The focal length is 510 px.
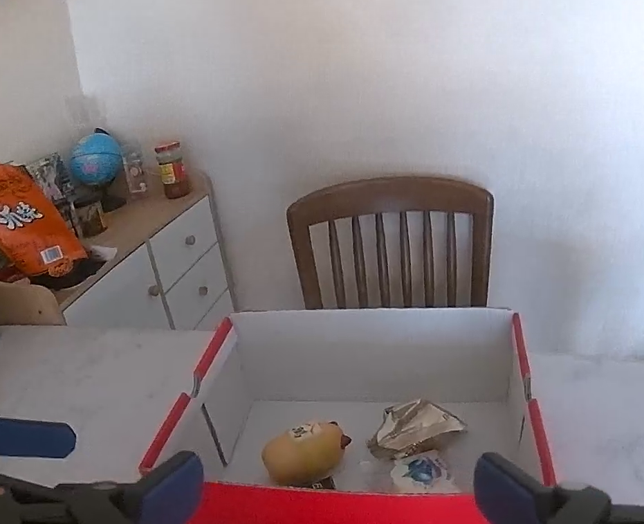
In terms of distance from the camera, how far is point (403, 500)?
0.274 m

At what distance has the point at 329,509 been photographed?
29.0 centimetres

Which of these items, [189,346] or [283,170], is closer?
[189,346]

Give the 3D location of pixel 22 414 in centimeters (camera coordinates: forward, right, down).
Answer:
(56.0, -38.7, 18.0)

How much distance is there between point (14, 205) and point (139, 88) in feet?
1.989

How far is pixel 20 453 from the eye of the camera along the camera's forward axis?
7.61 inches

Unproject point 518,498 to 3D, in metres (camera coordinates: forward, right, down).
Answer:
(0.097, 0.043, 0.050)

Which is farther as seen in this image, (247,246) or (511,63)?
(247,246)

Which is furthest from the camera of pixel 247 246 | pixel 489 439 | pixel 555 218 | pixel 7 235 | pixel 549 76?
pixel 247 246

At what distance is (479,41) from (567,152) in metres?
0.301

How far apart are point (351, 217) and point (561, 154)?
19.20 inches

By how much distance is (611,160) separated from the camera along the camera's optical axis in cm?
98.8

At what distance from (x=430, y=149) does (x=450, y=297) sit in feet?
1.134

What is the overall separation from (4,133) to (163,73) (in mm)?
410

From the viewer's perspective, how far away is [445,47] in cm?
99.8

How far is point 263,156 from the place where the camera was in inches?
47.85

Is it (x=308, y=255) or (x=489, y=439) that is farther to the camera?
(x=308, y=255)

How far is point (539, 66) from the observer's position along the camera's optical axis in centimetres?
95.5

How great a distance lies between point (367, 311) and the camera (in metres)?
0.464

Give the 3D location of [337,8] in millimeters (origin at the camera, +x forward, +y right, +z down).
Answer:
(1017, 28, -549)

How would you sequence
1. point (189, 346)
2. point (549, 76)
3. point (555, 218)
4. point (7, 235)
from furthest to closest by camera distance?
point (555, 218) → point (549, 76) → point (7, 235) → point (189, 346)

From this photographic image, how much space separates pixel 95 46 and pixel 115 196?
16.34 inches

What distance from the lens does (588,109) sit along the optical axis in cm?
96.0
